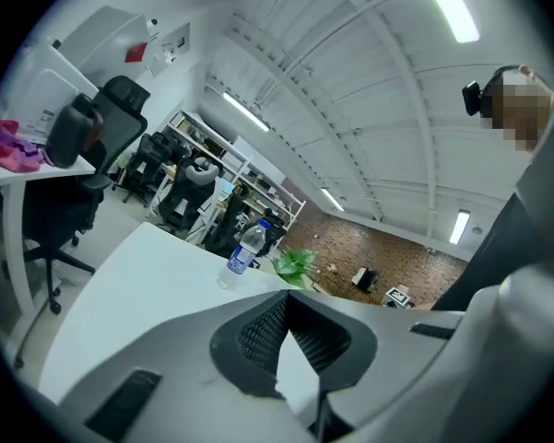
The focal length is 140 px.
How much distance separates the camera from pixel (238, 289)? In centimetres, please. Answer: 42 centimetres
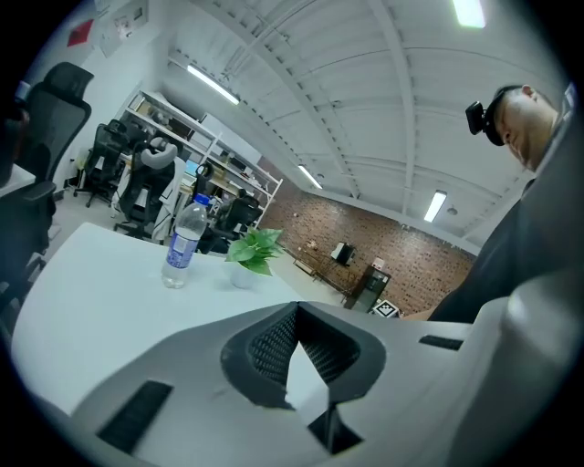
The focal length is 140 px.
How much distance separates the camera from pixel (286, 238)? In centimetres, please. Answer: 493 centimetres
